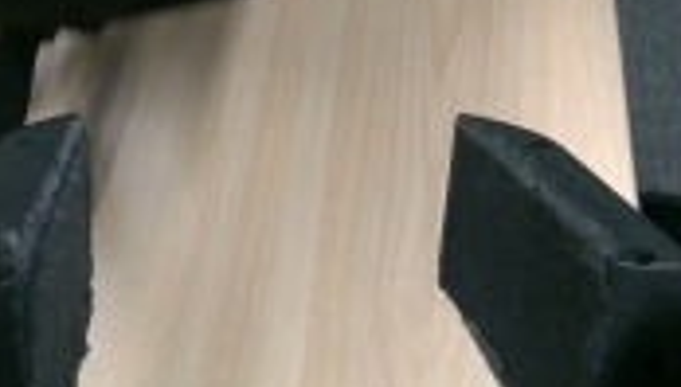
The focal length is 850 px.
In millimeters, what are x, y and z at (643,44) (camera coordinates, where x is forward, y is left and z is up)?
(1214, -400, 203)

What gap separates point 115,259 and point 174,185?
0.035 meters

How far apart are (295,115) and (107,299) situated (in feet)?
0.323

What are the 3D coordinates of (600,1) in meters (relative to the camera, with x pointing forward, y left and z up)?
(0.360, -0.103, 0.078)

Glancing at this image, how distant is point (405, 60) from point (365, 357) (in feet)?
0.400

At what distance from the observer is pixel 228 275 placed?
0.945 feet

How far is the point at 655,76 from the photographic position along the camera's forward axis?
119.0cm

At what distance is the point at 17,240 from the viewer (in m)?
0.073

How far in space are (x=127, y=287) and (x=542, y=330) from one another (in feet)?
0.709

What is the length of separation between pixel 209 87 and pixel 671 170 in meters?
0.910

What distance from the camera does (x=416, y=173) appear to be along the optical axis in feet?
1.027

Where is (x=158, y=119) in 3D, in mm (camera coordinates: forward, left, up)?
(318, 70, 28)

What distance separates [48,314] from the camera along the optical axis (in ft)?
0.262

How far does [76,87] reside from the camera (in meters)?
0.324

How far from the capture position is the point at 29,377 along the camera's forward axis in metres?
0.073

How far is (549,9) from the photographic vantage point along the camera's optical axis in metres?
0.356

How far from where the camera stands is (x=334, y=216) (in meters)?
0.302
